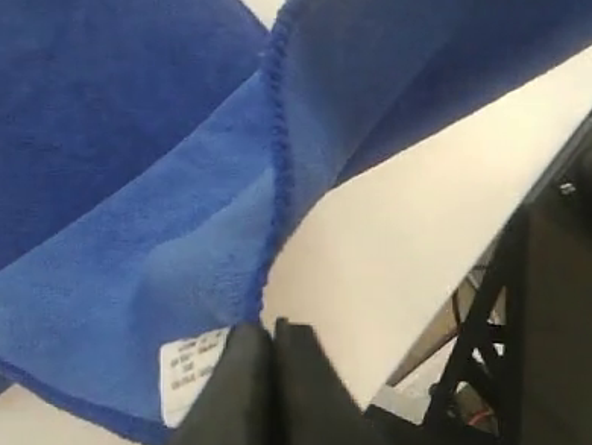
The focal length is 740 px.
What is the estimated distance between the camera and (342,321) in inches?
18.54

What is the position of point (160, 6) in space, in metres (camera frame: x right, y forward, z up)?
(-0.087, 0.467, 0.137)

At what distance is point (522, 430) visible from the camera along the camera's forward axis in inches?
22.49

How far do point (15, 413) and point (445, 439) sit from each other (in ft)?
1.22

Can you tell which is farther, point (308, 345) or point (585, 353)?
point (585, 353)

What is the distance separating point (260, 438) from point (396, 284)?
41.4 cm

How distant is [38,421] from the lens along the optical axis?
0.39 m

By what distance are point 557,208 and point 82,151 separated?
1.128 ft

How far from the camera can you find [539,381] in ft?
1.87

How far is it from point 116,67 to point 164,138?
5.3 cm

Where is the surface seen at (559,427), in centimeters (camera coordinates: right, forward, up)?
(19.4, 57.7, -15.1)

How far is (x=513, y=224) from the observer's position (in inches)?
22.40

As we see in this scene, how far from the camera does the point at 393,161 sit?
1.704 ft

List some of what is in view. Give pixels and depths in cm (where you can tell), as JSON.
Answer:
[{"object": "towel", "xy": [5, 78], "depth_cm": 41.5}, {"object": "small white tag", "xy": [187, 374]}]

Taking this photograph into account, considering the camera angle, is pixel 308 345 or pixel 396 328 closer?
pixel 308 345

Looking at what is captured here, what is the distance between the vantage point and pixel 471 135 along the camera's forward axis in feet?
1.81

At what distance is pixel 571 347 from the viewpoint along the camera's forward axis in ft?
1.88

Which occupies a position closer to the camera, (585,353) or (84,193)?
(84,193)
